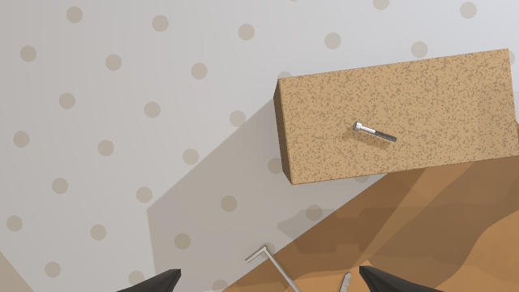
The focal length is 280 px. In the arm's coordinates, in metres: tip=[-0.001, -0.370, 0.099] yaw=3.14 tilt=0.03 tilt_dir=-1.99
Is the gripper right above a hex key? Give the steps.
Hex key: at (275, 264)
Going straight down, the gripper lands at: (266, 221)
Error right in the picture ≈ 0.007 m
Error up in the picture ≈ -0.038 m
Picture right, in the arm's axes = (cos(yaw), sin(yaw)) = (cos(3.14), sin(3.14)) = (-1.000, 0.002)
Picture up, in the arm's axes = (-sin(yaw), cos(yaw)) = (-0.002, -1.000)
Move = error right × picture right + error up × picture up = 0.007 × (-1.000, 0.002) + (-0.038) × (-0.002, -1.000) = (-0.007, 0.038) m
Goal = tip + move = (-0.001, -0.370) + (-0.007, 0.038) = (-0.008, -0.332) m
Length of the move = √((-0.007)² + 0.038²) = 0.039 m
Lined up (within 0.02 m)? 0.039 ≥ 0.02, so no
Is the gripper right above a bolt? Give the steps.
Bolt: at (372, 131)
Going straight down, the gripper lands at: (266, 221)
Error right in the picture ≈ 0.065 m
Error up in the picture ≈ 0.078 m
Picture right, in the arm's axes = (cos(yaw), sin(yaw)) = (cos(3.14), sin(3.14)) = (-1.000, 0.002)
Picture up, in the arm's axes = (-sin(yaw), cos(yaw)) = (-0.002, -1.000)
Move = error right × picture right + error up × picture up = 0.065 × (-1.000, 0.002) + 0.078 × (-0.002, -1.000) = (-0.065, -0.078) m
Goal = tip + move = (-0.001, -0.370) + (-0.065, -0.078) = (-0.066, -0.448) m
Length of the move = √((-0.065)² + (-0.078)²) = 0.102 m
Lined up (within 0.02 m)? 0.102 ≥ 0.02, so no
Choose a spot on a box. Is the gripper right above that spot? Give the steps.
Box: at (402, 107)
Going straight down, the gripper lands at: (266, 221)
Error right in the picture ≈ 0.086 m
Error up in the picture ≈ 0.093 m
Picture right, in the arm's axes = (cos(yaw), sin(yaw)) = (cos(3.14), sin(3.14)) = (-1.000, 0.002)
Picture up, in the arm's axes = (-sin(yaw), cos(yaw)) = (-0.002, -1.000)
Move = error right × picture right + error up × picture up = 0.086 × (-1.000, 0.002) + 0.093 × (-0.002, -1.000) = (-0.086, -0.093) m
Goal = tip + move = (-0.001, -0.370) + (-0.086, -0.093) = (-0.087, -0.463) m
Length of the move = √((-0.086)² + (-0.093)²) = 0.127 m
Lined up (within 0.02 m)? 0.127 ≥ 0.02, so no
